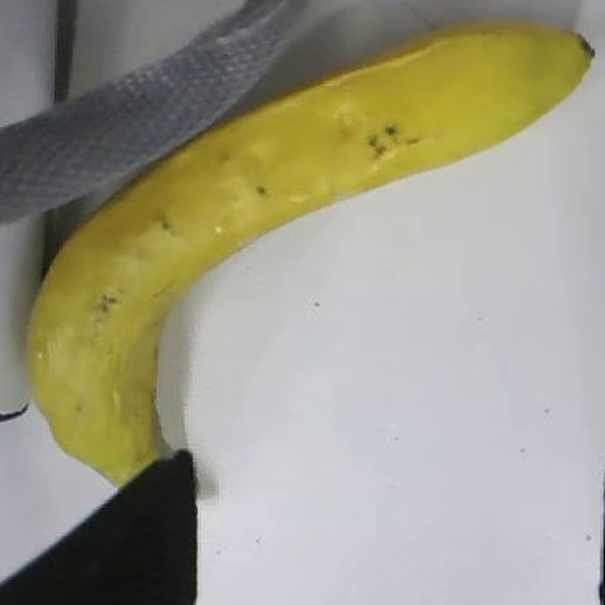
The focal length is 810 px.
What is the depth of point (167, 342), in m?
0.300
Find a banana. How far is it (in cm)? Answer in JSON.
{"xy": [426, 106], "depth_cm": 21.1}
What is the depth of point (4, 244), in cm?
22.5
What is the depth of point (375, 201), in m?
0.268
